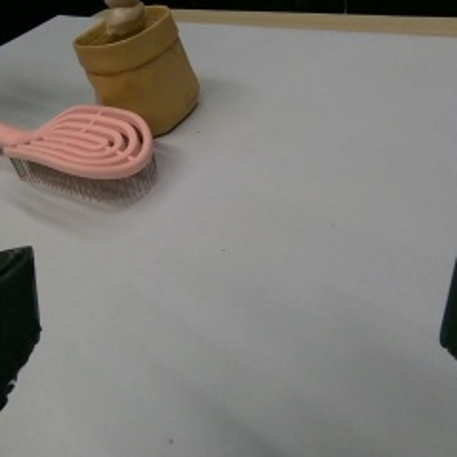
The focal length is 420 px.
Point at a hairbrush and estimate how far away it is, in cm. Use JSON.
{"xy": [84, 157], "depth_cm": 27.0}
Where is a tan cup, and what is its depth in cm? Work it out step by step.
Pixel: (139, 73)
Edges: (126, 38), (163, 132)
Size in the image = sqrt((163 - 126)**2 + (132 - 38)**2) = 101 px
True size ~ 7.3 cm
Distance = focal length * true size / size in the image = 420 * 7.3 / 101 = 30.4 cm
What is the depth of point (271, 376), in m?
0.17
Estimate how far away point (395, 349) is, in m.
0.17
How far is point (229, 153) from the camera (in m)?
0.29
